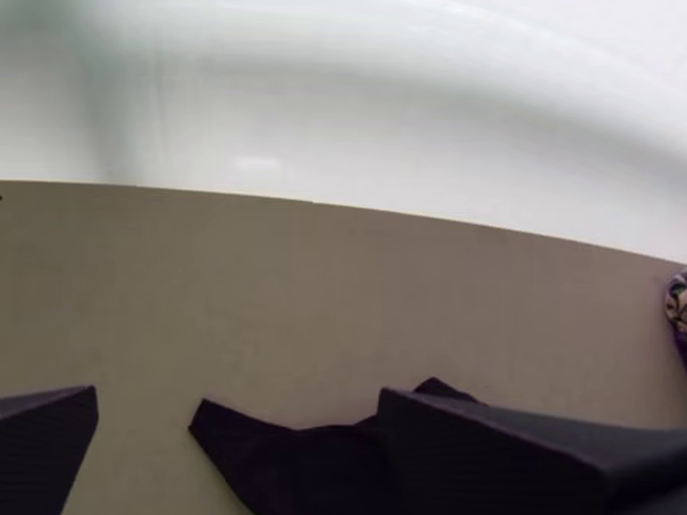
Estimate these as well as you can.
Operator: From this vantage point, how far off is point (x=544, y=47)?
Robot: That's 44.0 cm.
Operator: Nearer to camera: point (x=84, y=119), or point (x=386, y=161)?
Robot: That's point (x=84, y=119).
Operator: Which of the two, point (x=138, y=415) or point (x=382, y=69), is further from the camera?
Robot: Farther: point (x=382, y=69)
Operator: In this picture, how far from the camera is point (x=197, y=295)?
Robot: Roughly 43.1 cm from the viewpoint.
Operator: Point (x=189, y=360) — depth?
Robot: The depth is 39.9 cm.
